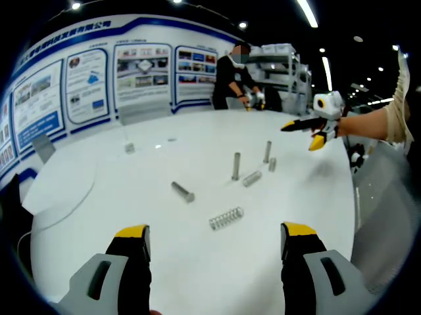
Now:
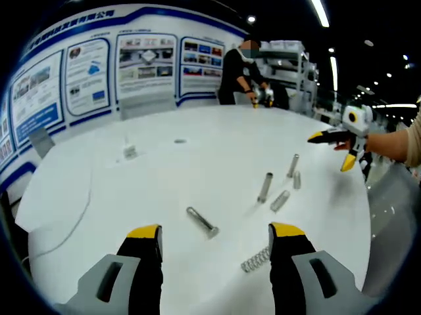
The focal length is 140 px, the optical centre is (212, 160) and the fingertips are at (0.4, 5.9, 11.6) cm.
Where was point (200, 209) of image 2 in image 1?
[182, 182]
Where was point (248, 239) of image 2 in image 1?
[219, 203]
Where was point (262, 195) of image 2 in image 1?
[235, 174]
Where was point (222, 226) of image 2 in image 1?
[198, 194]
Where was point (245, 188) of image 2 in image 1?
[222, 170]
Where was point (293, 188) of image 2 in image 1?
[268, 170]
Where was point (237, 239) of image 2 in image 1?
[210, 203]
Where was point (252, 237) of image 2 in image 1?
[223, 203]
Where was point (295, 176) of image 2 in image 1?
[270, 161]
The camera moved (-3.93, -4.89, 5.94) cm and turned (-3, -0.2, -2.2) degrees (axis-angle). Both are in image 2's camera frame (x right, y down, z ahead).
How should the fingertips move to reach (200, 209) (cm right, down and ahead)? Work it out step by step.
Match in image 1: (182, 182)
Lens distortion: small
Corrected for the turn = (182, 182) rotated by (3, 0.2, 2.2) degrees = (182, 173)
Disparity in y = 173 - 209 = -36 px
Pixels from centre = 173 - 160 = 13 px
Depth = (focal length * move down - pixels from centre * move ahead) / disparity = (140 * (-4.89) - 13 * 5.94) / (-36) = (-684.6 - 77.22) / (-36) = -761.82 / (-36) = 21.2 cm
Right of the camera: about -1.9 cm
Down from the camera: about 7.8 cm
Offset = (right, down, depth) - fingertips = (-1.9, 7.8, 21.2) - (0.4, 5.9, 11.6) = (-2.3, 1.9, 9.6) cm
Between the fingers? no
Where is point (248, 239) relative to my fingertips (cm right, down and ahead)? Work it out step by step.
Match in image 1: (219, 203)
Lens distortion: too large to triangulate
Depth: about 16.9 cm
Right of the camera: about 5.0 cm
Down from the camera: about 11.0 cm
Offset = (right, down, depth) - fingertips = (5.0, 11.0, 16.9) - (0.4, 5.9, 11.6) = (4.6, 5.1, 5.3) cm
Between the fingers? no
